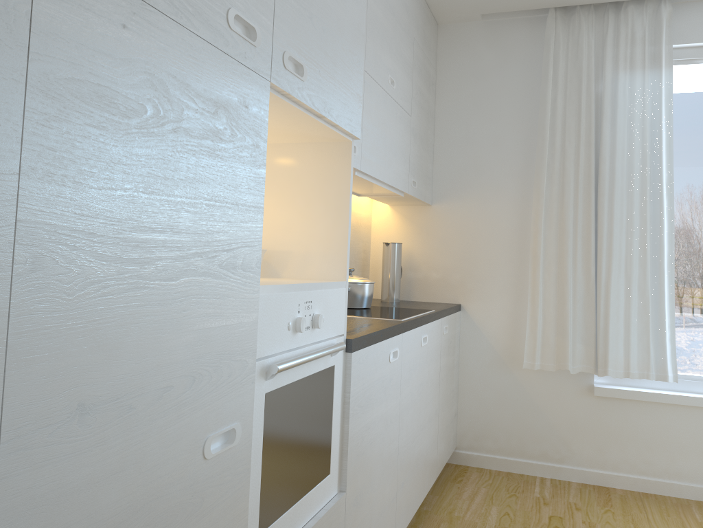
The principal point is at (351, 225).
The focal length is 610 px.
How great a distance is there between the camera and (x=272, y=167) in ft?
6.29

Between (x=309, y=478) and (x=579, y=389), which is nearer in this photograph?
(x=309, y=478)

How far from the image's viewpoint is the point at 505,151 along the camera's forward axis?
367 cm

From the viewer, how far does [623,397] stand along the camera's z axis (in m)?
3.32

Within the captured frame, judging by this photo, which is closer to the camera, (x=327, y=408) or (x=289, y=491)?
(x=289, y=491)

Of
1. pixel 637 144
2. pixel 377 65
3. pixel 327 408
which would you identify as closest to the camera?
pixel 327 408

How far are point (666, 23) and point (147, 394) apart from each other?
3.51 meters

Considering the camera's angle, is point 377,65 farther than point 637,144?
No

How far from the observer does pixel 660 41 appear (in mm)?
3363

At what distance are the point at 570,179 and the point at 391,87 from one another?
1266mm

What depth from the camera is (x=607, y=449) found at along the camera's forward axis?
3.37m

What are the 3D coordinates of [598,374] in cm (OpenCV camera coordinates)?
(134, 81, 329)

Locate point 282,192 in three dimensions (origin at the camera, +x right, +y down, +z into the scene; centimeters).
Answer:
(-22, -10, 190)

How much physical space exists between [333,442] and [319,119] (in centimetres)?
91

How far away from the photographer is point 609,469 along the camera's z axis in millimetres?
3360

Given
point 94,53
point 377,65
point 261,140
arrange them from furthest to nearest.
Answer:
1. point 377,65
2. point 261,140
3. point 94,53

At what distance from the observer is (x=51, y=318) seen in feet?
2.44

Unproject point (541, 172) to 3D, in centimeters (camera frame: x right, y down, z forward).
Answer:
(110, -30, 352)

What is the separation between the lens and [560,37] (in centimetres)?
355

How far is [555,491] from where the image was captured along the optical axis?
325cm

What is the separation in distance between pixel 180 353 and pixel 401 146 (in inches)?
88.1

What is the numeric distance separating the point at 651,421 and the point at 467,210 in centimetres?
153

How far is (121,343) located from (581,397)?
315cm
